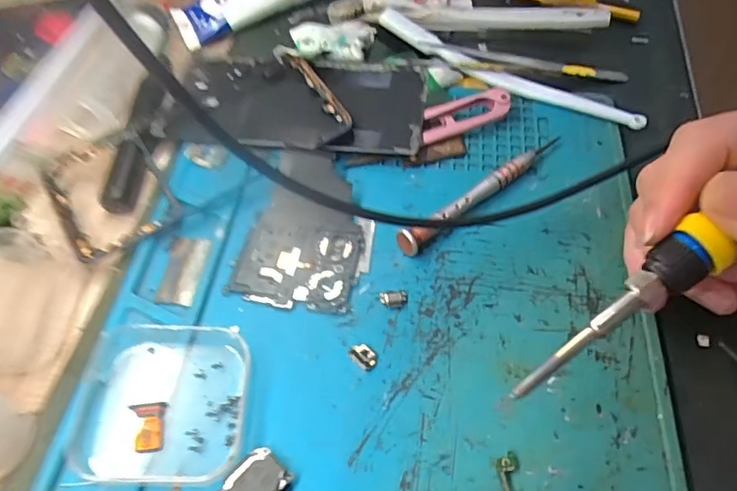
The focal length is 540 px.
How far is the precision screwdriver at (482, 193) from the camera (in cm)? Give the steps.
Edges: (402, 253), (556, 137)
Real span across the view ≈ 10.1 cm
Apparent span = √((556 - 402)² + (253 - 137)²) = 193 px
Distance from the camera = focal length × real span / apparent span = 540 × 10.1 / 193 = 28.3 cm
